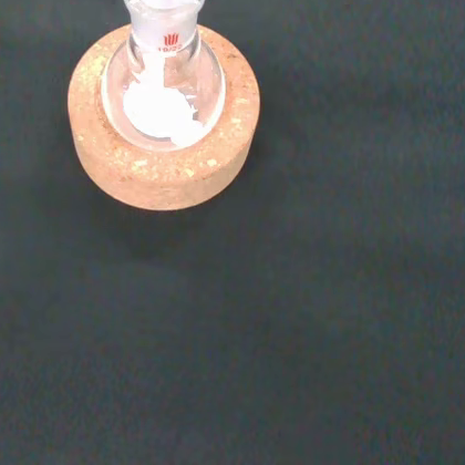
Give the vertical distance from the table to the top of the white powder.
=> roughly 6.5 centimetres
